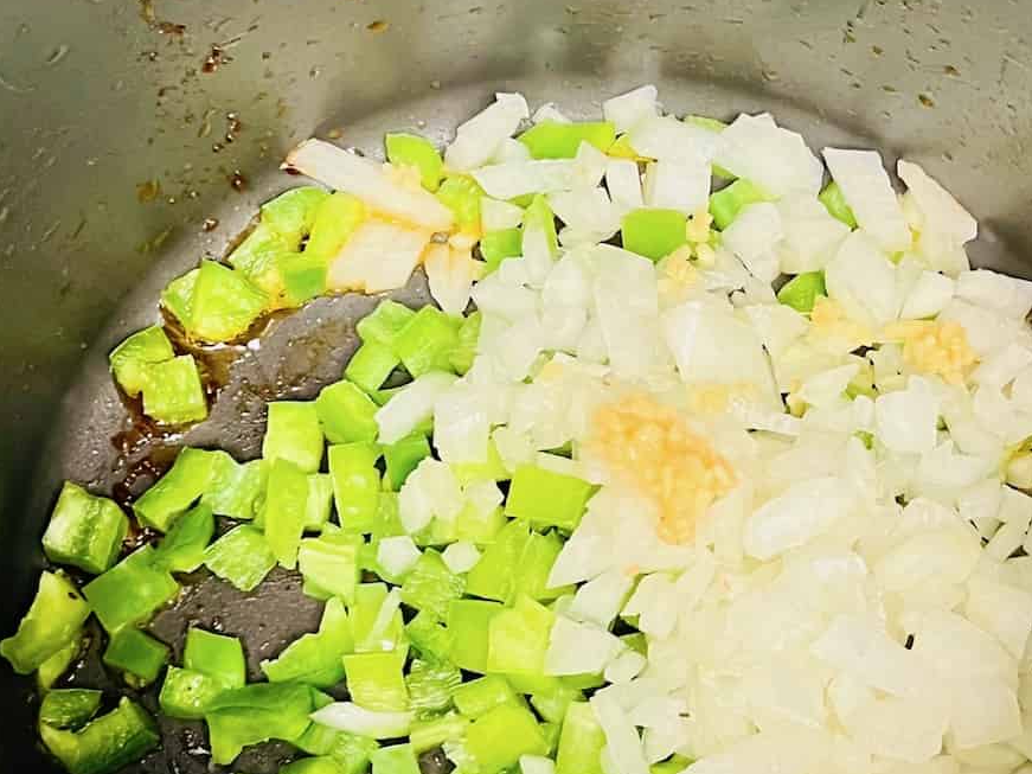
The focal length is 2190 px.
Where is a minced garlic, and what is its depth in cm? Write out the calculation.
Pixel: (662, 462)
Edges: (607, 405), (707, 507)
Span in the image = √((707 - 607)² + (507 - 405)²) = 143 px
Real span ≈ 2.5 cm
Distance = focal length · real span / span in the image = 2190 · 2.5 / 143 = 38.3 cm
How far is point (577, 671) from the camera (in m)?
0.382
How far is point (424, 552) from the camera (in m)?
0.398
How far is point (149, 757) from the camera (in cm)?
39.4
